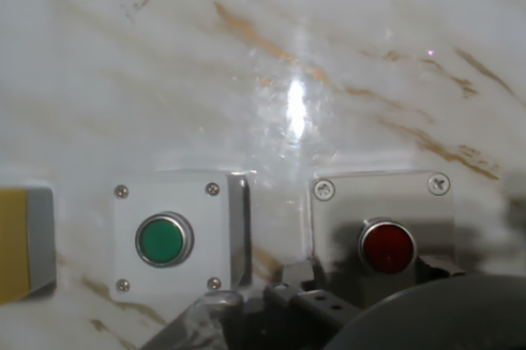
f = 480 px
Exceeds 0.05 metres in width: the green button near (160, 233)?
No.
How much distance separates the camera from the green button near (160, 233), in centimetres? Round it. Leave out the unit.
26
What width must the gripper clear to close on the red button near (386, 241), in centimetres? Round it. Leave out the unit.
3
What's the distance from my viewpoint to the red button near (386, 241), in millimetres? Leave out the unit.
243
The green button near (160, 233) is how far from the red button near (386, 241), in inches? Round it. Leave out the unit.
5
